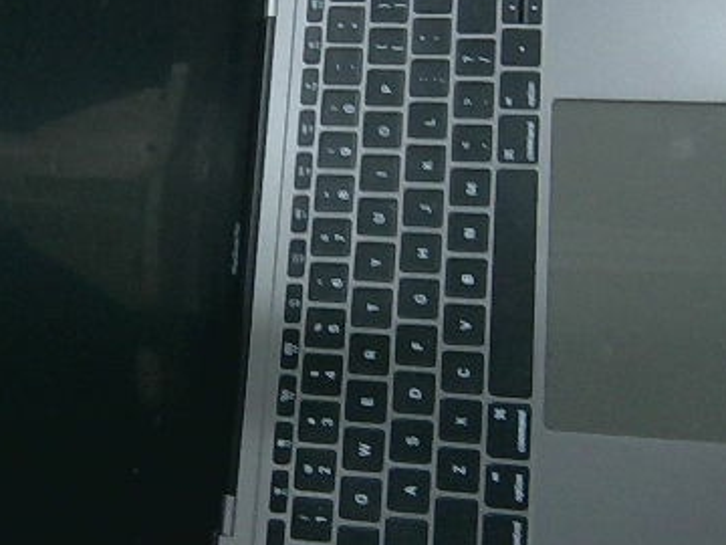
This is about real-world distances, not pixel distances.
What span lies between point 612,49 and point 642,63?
1.3cm

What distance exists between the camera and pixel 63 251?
1.075ft

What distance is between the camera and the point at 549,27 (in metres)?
0.400

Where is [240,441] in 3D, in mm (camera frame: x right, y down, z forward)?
(-50, 69, 388)

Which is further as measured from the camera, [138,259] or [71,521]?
[138,259]

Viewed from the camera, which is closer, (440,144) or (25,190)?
(25,190)

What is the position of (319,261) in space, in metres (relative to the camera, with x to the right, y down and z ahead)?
(-0.018, -0.005, 0.394)

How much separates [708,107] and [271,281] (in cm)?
19.2

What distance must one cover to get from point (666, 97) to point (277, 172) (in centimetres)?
16.3

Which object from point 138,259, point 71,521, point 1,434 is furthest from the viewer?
point 138,259

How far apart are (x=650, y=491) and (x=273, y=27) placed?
244 millimetres

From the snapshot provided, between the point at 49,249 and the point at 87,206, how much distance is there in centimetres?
2.3

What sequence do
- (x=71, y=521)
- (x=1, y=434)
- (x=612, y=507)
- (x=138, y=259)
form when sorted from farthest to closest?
1. (x=612, y=507)
2. (x=138, y=259)
3. (x=71, y=521)
4. (x=1, y=434)

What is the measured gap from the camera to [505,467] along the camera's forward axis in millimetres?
380

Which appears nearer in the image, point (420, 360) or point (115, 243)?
point (115, 243)

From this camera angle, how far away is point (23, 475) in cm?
31.3

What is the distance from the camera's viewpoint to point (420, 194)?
15.51 inches

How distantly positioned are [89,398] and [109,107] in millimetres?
108

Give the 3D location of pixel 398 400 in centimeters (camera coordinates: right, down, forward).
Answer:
(1.4, 5.1, 38.5)

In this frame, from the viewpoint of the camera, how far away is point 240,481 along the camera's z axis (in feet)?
1.265

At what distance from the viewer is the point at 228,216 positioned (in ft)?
1.294

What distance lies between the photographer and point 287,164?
400 millimetres

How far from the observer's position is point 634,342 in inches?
15.11
